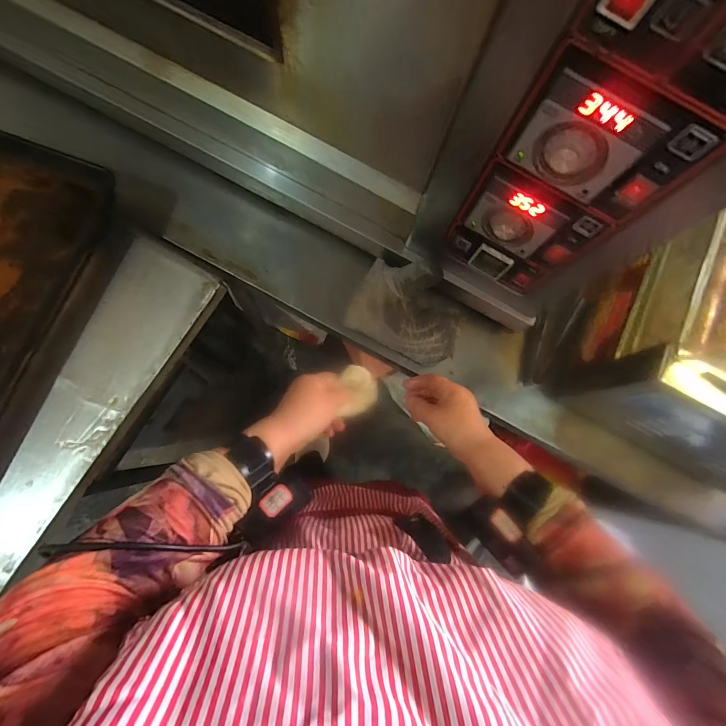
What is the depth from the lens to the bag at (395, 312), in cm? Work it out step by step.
Edges: (354, 293), (454, 346)
Real size parallel to the image plane ≈ 18.6 cm
Apparent size = √((454 − 354)² + (346 − 293)²) = 113 px
Focal length ≈ 360 px
Distance = focal length × real size ÷ apparent size = 360 × 18.6 ÷ 113 = 59.3 cm
